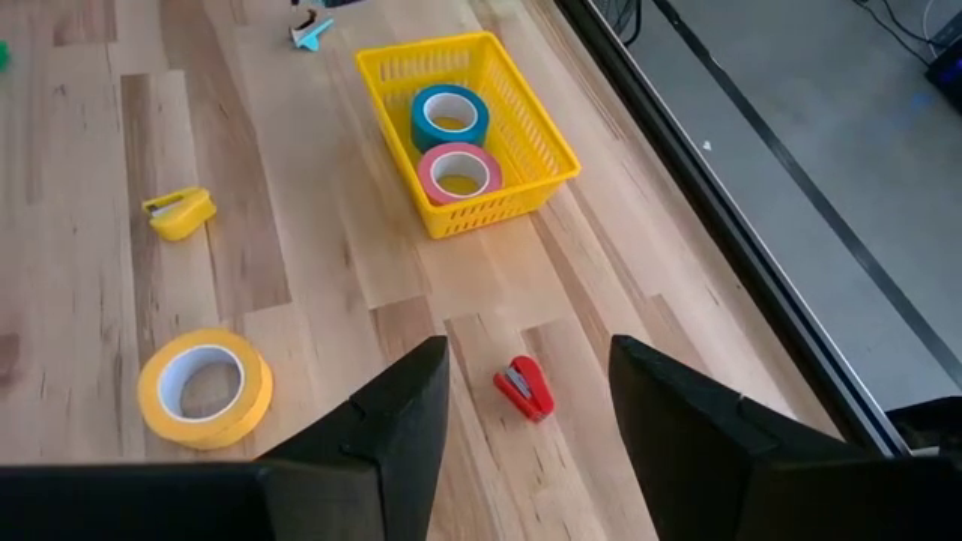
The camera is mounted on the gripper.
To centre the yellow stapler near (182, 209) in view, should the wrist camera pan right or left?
left
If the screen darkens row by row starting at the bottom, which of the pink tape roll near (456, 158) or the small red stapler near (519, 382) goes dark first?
the small red stapler
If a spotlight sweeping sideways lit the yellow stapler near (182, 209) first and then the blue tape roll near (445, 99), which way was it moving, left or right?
right
